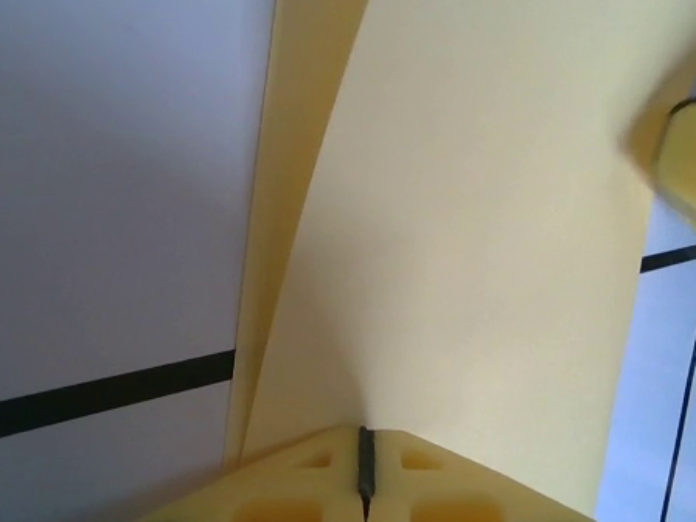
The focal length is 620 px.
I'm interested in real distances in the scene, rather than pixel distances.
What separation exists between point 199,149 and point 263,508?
0.042 m

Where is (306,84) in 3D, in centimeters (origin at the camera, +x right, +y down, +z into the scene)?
(-0.5, -2.2, 7.5)

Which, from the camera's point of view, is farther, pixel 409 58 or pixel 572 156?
pixel 572 156

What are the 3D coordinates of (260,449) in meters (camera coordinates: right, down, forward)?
(-0.012, 0.025, 0.084)

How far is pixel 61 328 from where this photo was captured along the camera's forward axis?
64 mm

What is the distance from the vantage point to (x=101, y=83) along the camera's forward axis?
0.061 meters

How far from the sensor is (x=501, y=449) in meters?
0.120

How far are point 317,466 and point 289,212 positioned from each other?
0.110 ft

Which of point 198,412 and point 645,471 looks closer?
point 198,412

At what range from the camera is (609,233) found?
12.6cm

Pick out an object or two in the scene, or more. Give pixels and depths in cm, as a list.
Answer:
- paper [485,171]: 9.8 cm

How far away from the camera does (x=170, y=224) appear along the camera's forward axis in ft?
0.226

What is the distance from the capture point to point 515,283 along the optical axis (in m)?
0.110

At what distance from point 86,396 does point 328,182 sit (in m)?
0.038

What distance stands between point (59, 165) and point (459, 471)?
5.8cm

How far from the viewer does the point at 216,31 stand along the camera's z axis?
6.7 centimetres

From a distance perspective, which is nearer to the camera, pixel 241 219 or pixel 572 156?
pixel 241 219

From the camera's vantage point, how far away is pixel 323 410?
3.53 inches
